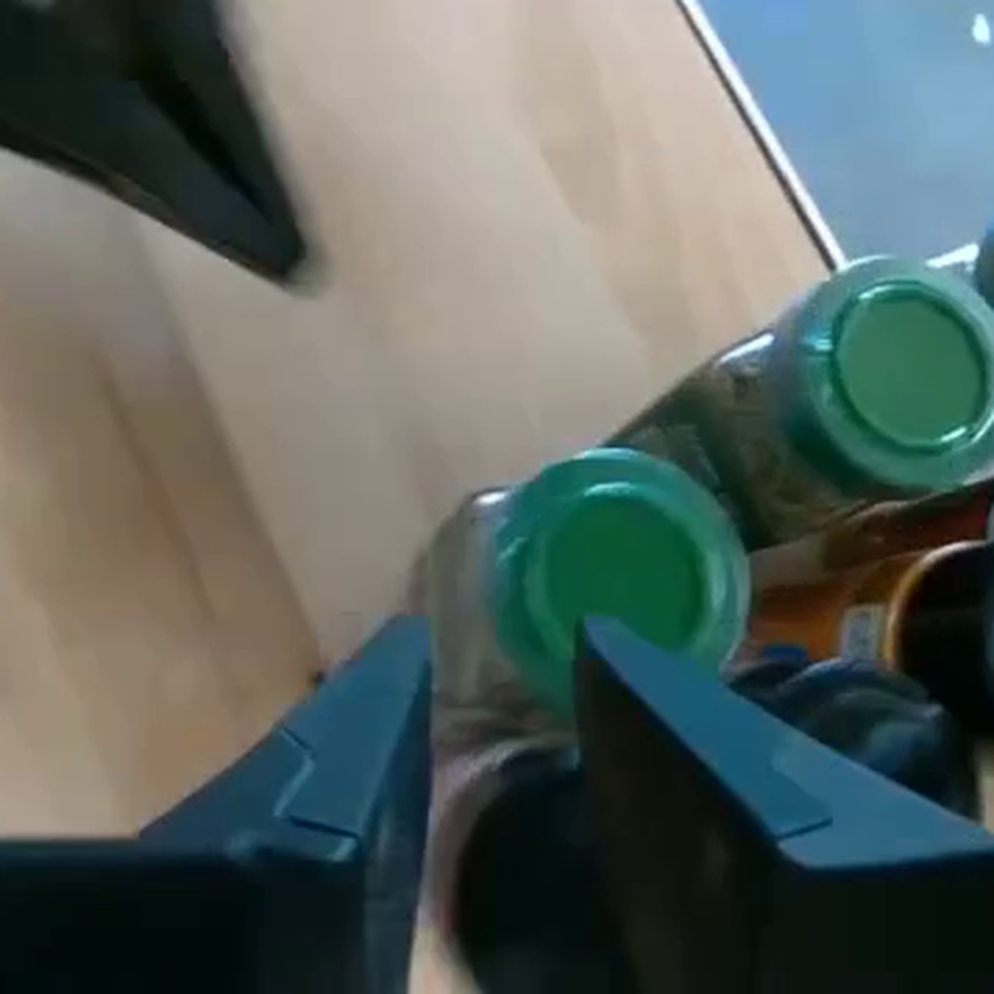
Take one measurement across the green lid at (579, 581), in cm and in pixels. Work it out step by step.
True span ~ 4.2 cm
Edges: (494, 606), (735, 536)
Apparent span = sqrt((735 - 494)**2 + (606 - 536)**2) = 251 px
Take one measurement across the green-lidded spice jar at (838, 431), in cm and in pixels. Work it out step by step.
True span ~ 3.7 cm
Edges: (768, 330), (886, 499)
Apparent span = sqrt((886 - 768)**2 + (499 - 330)**2) = 206 px
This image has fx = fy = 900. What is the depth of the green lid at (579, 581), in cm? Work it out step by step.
Distance from the camera = focal length * true span / apparent span = 900 * 4.2 / 251 = 15.1 cm
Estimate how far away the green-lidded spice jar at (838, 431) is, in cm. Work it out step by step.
Distance from the camera = focal length * true span / apparent span = 900 * 3.7 / 206 = 16.2 cm
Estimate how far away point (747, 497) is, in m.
0.19
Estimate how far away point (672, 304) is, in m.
0.28
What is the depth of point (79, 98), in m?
0.14
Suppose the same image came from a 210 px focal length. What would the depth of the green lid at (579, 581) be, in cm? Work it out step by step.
Distance from the camera = focal length * true span / apparent span = 210 * 4.2 / 251 = 3.5 cm
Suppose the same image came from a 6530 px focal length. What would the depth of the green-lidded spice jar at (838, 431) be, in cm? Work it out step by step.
Distance from the camera = focal length * true span / apparent span = 6530 * 3.7 / 206 = 117.3 cm
